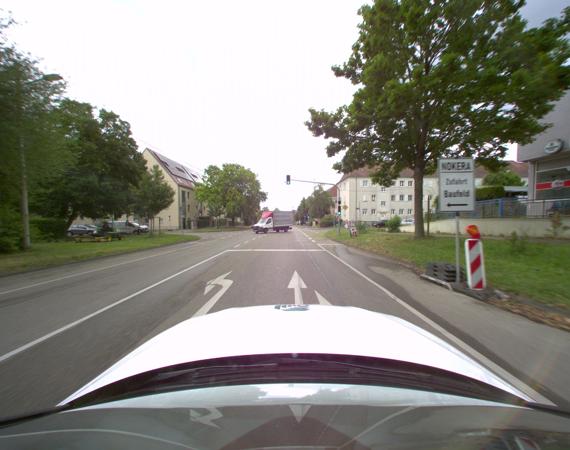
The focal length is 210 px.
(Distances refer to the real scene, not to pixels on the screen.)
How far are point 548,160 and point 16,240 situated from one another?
26.8 meters

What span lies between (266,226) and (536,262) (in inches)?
1033

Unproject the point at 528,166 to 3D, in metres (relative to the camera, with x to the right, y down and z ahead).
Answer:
(14.30, -3.39, 12.74)

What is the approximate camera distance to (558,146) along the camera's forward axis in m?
10.7

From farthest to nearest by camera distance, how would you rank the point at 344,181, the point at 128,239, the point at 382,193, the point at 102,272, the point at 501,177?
the point at 344,181 → the point at 382,193 → the point at 501,177 → the point at 128,239 → the point at 102,272

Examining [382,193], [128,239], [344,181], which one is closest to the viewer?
[128,239]

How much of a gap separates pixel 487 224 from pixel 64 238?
101 ft

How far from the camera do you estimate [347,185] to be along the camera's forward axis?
4499 centimetres

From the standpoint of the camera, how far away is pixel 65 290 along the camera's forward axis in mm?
5244

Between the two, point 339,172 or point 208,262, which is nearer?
point 208,262

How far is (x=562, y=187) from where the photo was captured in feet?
41.8

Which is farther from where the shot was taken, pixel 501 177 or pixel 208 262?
pixel 501 177

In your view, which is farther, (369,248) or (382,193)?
(382,193)

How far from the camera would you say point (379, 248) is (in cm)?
1050

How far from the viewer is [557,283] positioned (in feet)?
13.0

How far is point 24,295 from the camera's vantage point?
4864mm

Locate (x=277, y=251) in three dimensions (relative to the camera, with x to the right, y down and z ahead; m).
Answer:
(-0.64, 1.49, 11.70)

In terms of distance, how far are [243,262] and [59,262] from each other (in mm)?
7348

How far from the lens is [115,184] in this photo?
20219mm

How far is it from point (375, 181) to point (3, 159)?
16.6 meters

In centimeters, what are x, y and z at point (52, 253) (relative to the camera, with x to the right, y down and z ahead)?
(-1070, 132, 963)

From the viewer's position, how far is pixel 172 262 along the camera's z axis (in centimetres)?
886

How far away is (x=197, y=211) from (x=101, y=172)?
31.6 meters
